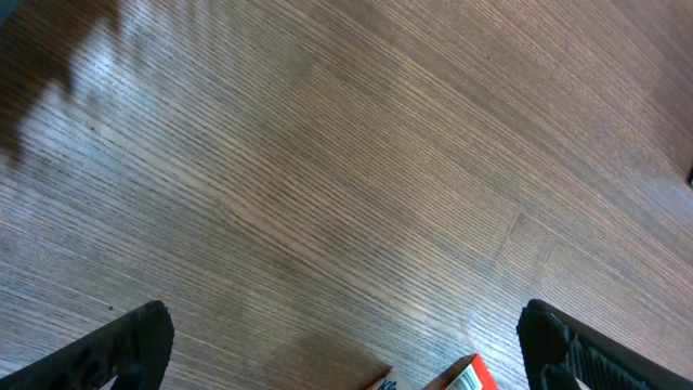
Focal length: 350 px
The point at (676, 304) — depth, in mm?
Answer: around 278 mm
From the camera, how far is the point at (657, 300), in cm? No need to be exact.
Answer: around 27 cm
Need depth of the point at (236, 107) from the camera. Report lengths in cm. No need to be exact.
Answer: around 18 cm
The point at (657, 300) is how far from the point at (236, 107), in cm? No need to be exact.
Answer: around 34 cm
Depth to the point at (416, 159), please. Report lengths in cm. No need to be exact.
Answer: around 21 cm
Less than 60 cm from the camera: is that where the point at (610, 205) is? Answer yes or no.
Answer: yes
